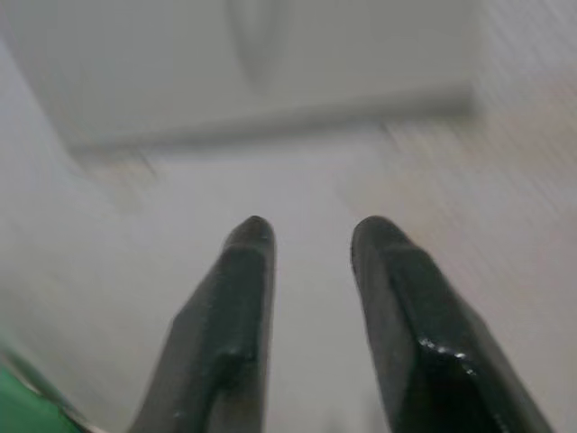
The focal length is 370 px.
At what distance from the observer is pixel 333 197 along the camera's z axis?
7.20 inches

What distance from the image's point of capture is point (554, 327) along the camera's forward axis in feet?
0.525

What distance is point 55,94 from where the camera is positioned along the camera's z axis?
25.2 centimetres

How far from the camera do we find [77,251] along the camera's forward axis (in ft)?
1.270

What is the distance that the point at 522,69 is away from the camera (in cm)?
11.9

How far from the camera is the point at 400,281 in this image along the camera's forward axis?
67mm

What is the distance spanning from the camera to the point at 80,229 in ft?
1.159

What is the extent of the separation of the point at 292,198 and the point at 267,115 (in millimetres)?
46

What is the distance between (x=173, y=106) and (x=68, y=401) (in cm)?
98.4

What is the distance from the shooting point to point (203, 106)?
7.52 inches

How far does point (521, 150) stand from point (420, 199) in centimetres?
4.3

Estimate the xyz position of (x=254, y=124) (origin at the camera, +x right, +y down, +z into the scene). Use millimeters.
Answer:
(-17, -44, 181)

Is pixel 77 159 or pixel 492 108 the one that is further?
pixel 77 159

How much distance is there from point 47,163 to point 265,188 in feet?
0.754

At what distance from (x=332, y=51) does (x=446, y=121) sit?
5.2 centimetres

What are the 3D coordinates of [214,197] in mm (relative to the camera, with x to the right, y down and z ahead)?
(-47, -10, 228)

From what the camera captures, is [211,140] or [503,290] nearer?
[503,290]

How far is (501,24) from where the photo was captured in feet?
0.381

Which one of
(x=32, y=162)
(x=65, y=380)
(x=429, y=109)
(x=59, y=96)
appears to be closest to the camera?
(x=429, y=109)

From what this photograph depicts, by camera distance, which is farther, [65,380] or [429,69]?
[65,380]

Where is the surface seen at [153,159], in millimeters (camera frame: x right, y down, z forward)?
(-88, -35, 238)

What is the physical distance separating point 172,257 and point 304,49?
0.202m

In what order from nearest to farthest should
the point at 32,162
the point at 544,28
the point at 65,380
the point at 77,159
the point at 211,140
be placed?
the point at 544,28 → the point at 211,140 → the point at 77,159 → the point at 32,162 → the point at 65,380
